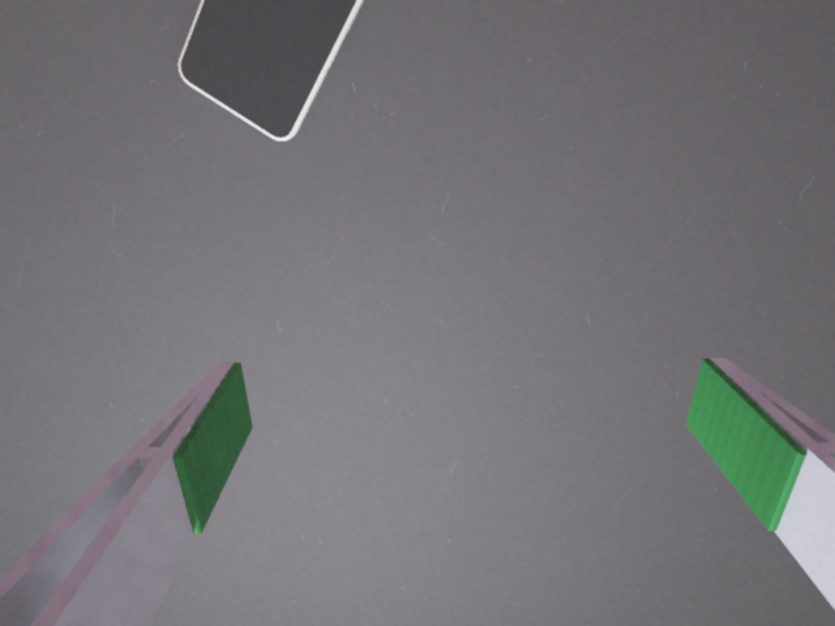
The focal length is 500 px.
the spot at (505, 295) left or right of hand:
right
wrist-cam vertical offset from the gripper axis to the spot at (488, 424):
18.6 centimeters down
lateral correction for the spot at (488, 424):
4.4 centimeters right
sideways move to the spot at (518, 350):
6.2 centimeters right
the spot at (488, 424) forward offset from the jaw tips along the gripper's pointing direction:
23.5 centimeters
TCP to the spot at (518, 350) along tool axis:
23.3 centimeters
